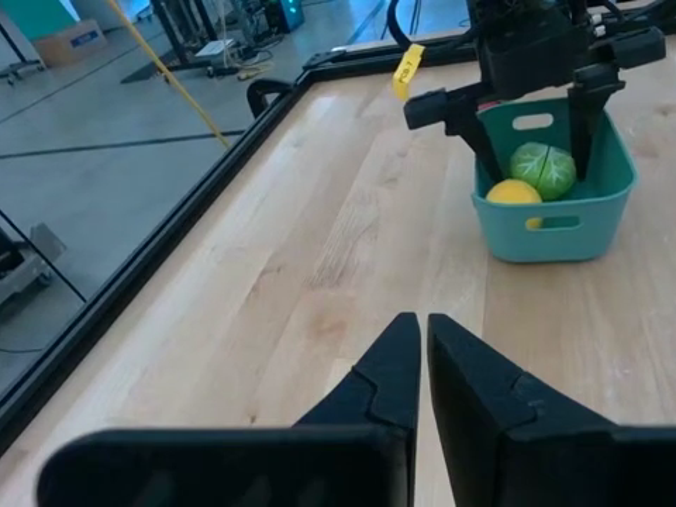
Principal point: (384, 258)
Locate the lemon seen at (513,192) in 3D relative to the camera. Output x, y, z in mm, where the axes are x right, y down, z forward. (95, -48, 333)
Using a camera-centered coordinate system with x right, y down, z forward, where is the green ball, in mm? (121, -72, 350)
